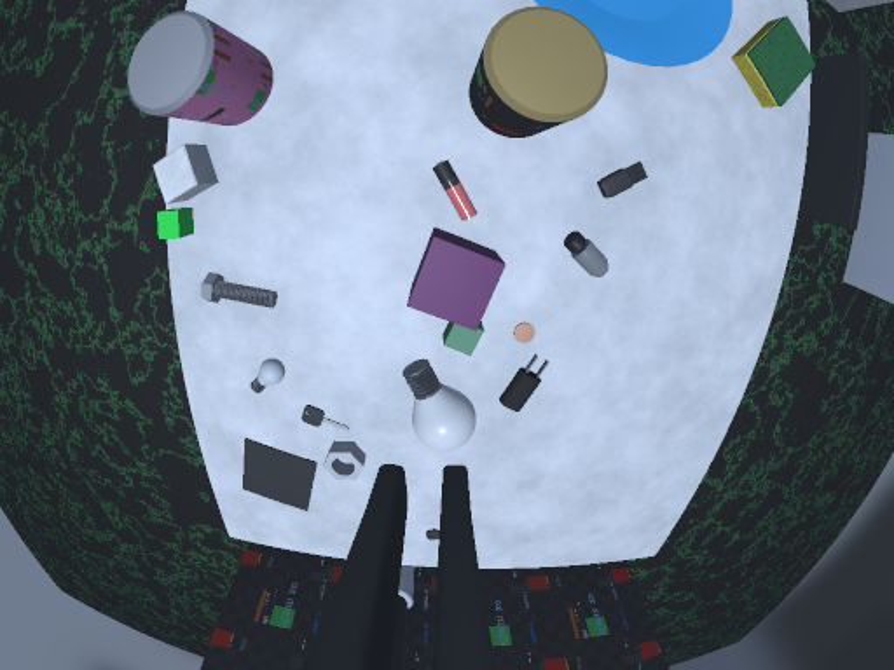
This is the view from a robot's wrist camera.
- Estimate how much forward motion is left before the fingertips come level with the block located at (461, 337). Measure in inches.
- ~8.9 inches
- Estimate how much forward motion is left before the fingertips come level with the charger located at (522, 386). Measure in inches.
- ~9.3 inches
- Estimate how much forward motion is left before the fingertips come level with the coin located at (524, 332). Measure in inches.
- ~10.0 inches
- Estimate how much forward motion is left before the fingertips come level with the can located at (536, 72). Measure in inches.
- ~5.8 inches
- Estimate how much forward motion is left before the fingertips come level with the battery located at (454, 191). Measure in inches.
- ~9.5 inches
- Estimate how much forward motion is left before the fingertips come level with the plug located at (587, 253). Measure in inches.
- ~9.4 inches
